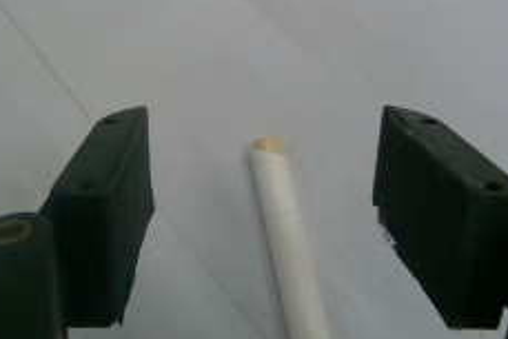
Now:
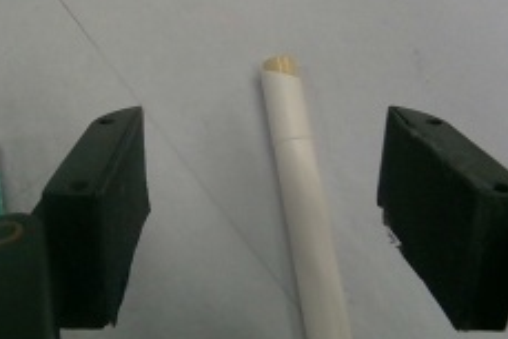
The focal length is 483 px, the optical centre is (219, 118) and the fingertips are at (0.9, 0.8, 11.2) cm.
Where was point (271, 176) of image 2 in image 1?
[264, 249]
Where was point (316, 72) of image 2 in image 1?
[301, 150]
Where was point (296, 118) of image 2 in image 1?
[284, 193]
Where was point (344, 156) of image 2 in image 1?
[330, 224]
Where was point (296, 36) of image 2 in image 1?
[282, 116]
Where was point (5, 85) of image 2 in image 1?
[14, 169]
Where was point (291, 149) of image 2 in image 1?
[281, 222]
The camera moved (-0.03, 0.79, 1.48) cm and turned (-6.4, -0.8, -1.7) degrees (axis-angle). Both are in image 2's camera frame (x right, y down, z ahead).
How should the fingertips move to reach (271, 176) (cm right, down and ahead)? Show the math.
In image 1: (264, 249)
Lens distortion: small
Without the rotation = (264, 249) rotated by (6.4, 0.8, 1.7) degrees = (267, 194)
Shift in y = 194 − 176 = 18 px
Pixels from centre = 194 − 118 = 76 px
Depth = (focal length × move down − pixels from centre × move ahead) / shift = (483 × 0.79 − 76 × 1.48) / 18 = (381.57 − 112.48) / 18 = 269.09 / 18 = 14.9 cm
Right of the camera = (x − centre x) × depth / focal length = (271 − 219) × 14.9 / 483 = 1.6 cm
Down from the camera = (y − centre y) × depth / focal length = (176 − 118) × 14.9 / 483 = 1.8 cm
From the fingertips = (right, down, depth) − fingertips = (1.6, 1.8, 14.9) − (0.9, 0.8, 11.2) = (0.7, 1.0, 3.7) cm
Between the fingers? no
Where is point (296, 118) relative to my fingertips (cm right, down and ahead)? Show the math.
In image 1: (284, 193)
Lens distortion: small
Without the rotation = (284, 193) rotated by (6.4, 0.8, 1.7) degrees = (289, 141)
Shift in y = 141 − 118 = 23 px
Pixels from centre = 141 − 118 = 23 px
Depth = (focal length × move down − pixels from centre × move ahead) / shift = (483 × 0.79 − 23 × 1.48) / 23 = (381.57 − 34.04) / 23 = 347.53 / 23 = 15.1 cm
Right of the camera = (x − centre x) × depth / focal length = (296 − 219) × 15.1 / 483 = 2.4 cm
Down from the camera = (y − centre y) × depth / focal length = (118 − 118) × 15.1 / 483 = 0.0 cm
From the fingertips = (right, down, depth) − fingertips = (2.4, 0.0, 15.1) − (0.9, 0.8, 11.2) = (1.5, -0.8, 3.9) cm
Between the fingers? no
